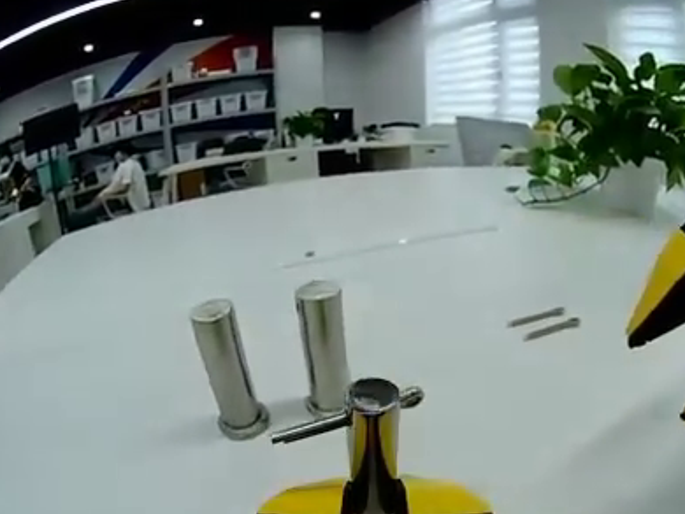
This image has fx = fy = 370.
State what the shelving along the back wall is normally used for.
Shelving is normally used for storing and displaying things.
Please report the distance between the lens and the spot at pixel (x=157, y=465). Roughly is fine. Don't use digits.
six inches
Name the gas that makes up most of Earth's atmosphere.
Nitrogen
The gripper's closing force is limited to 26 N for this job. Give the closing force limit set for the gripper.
26 N
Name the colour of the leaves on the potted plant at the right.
The leaves on the potted plant are green.
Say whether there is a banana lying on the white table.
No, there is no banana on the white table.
